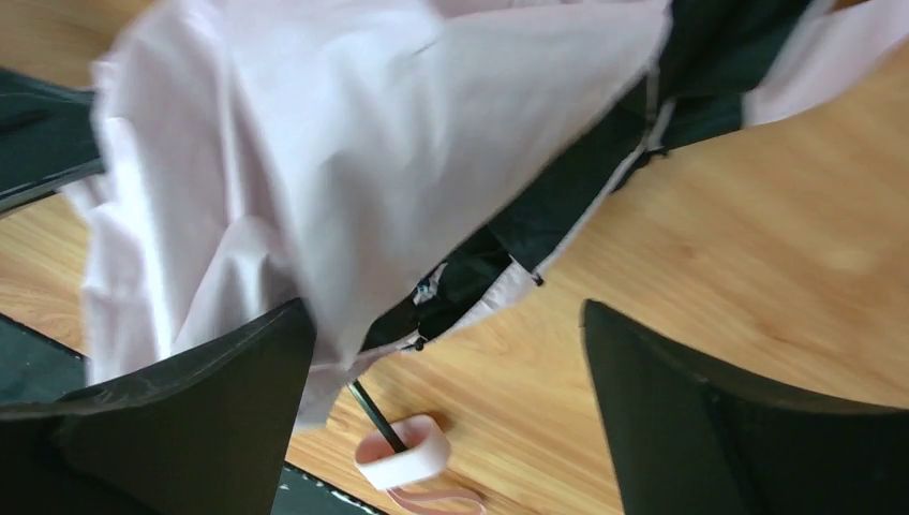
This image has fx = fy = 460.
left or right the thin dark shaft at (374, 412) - left
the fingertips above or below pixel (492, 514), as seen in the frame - above
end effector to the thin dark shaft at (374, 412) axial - 13 mm
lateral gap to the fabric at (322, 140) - 22 mm to the left
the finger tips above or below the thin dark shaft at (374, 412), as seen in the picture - above
